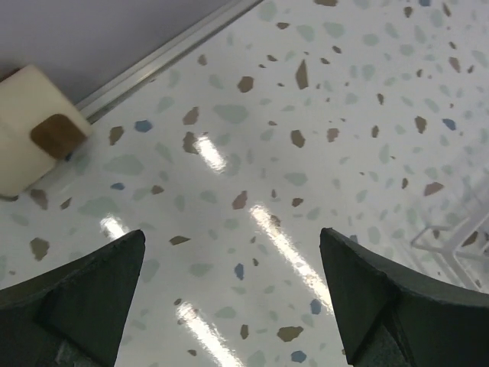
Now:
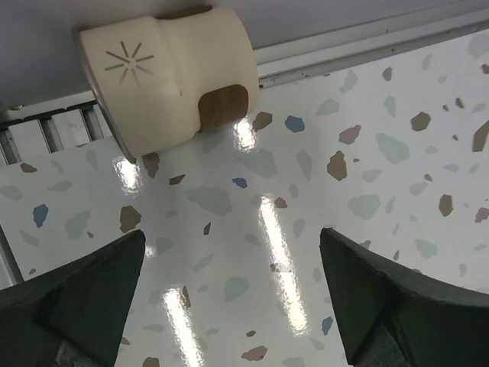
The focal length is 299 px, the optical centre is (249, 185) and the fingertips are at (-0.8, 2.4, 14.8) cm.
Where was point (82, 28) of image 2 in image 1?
out of view
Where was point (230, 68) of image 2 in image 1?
[42, 105]
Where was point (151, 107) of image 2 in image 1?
out of view
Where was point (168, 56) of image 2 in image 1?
out of view
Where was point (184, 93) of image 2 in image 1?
[13, 135]
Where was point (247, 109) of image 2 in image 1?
[81, 129]
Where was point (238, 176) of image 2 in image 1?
[114, 182]
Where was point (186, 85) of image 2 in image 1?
[12, 128]
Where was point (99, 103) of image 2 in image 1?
out of view
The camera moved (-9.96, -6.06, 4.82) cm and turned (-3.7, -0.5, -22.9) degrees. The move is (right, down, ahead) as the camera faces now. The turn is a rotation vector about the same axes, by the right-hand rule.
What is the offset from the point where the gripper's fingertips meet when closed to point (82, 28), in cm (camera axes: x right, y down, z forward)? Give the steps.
Match in image 1: out of view, so can't triangulate
Depth ~ 15.9 cm
Right of the camera ~ -9.0 cm
Down from the camera ~ -8.5 cm
From the fingertips = (right, down, depth) - fingertips = (-9.0, -8.5, 15.9) - (-0.8, 2.4, 14.8) = (-8.2, -10.9, 1.1) cm
Would the fingertips close on that exact spot? no
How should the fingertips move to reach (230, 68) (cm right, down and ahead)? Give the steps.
Match in image 1: (42, 105)
Lens distortion: small
Without the rotation = (42, 105) rotated by (3.7, 0.5, 22.9) degrees = (92, 9)
Parallax in x = 92 - 230 = -138 px
Pixels from centre = 92 - 249 = -157 px
Depth = (focal length * move right - pixels from centre * move ahead) / parallax = (299 * (-9.96) - (-157) * 4.82) / (-138) = (-2978.04 - (-756.74)) / (-138) = -2221.3 / (-138) = 16.1 cm
Right of the camera = (x - centre x) * depth / focal length = (230 - 249) * 16.1 / 299 = -1.0 cm
Down from the camera = (y - centre y) * depth / focal length = (68 - 185) * 16.1 / 299 = -6.3 cm
From the fingertips = (right, down, depth) - fingertips = (-1.0, -6.3, 16.1) - (-0.8, 2.4, 14.8) = (-0.2, -8.7, 1.3) cm
Would the fingertips close on that exact spot? no
